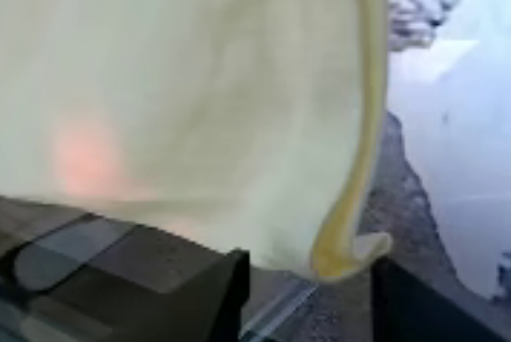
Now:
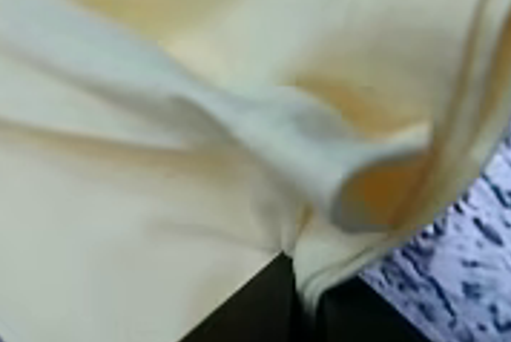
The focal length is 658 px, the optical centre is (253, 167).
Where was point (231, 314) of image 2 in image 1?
on the gripper
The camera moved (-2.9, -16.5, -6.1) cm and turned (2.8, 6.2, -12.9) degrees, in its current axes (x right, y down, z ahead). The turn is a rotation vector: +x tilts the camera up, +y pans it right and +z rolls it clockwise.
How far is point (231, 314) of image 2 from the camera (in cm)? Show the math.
Same point in image 1: it moves with the camera, so can't triangulate
Depth by eye: about 12.4 cm
